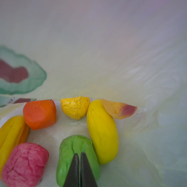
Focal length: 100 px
(1) The long yellow fruit at pixel column 102, row 131 within 0.2 m of the fingers' ends?
Solution: Yep.
(2) How much does the wrist need to advance for the fingertips to be even with the green fruit at pixel column 70, row 145? (Unit: m) Tell me briefly.
Solution: Approximately 0.055 m.
(3) left/right distance from the fingertips to the green fruit at pixel column 70, row 145
(Unit: m) Tell me briefly.
Solution: My estimate is 0.013 m left.
